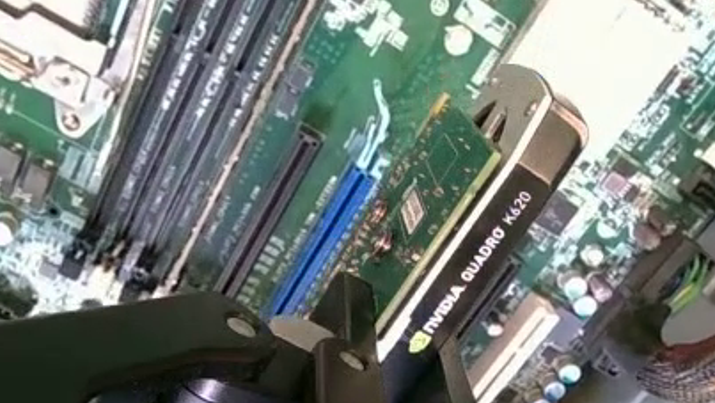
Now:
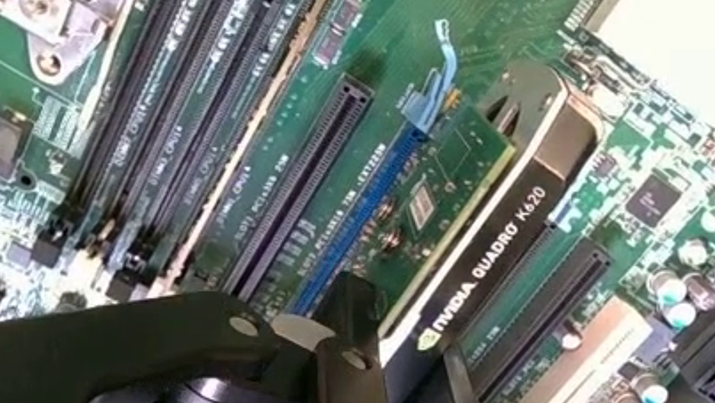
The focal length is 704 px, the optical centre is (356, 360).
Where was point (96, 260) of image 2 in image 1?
[110, 273]
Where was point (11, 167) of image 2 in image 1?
[42, 201]
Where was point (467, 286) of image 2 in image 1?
moved
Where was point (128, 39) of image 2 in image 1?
[132, 102]
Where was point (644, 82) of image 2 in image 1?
hidden
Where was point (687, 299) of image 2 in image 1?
[588, 293]
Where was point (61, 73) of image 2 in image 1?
[80, 129]
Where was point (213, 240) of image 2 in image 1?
[202, 255]
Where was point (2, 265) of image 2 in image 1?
[35, 278]
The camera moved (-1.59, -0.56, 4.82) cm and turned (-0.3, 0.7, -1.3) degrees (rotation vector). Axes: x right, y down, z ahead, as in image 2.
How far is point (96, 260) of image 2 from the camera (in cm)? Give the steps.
In image 1: (110, 273)
Lens distortion: small
Without the rotation = (110, 273) rotated by (0.3, -0.7, 1.3) degrees = (102, 263)
Parallax in x = 102 - 96 = 6 px, too small to triangulate
Depth by eye ≈ 18.2 cm
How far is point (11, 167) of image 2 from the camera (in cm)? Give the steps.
In image 1: (42, 201)
Lens distortion: small
Without the rotation = (42, 201) rotated by (0.3, -0.7, 1.3) degrees = (35, 189)
Parallax in x = 35 - 11 = 24 px
Pixels from centre = 35 - 356 = -321 px
Depth = (focal length * move right - pixels from centre * move ahead) / parallax = (704 * (-1.59) - (-321) * 4.82) / 24 = (-1119.36 - (-1547.22)) / 24 = 427.86 / 24 = 17.8 cm
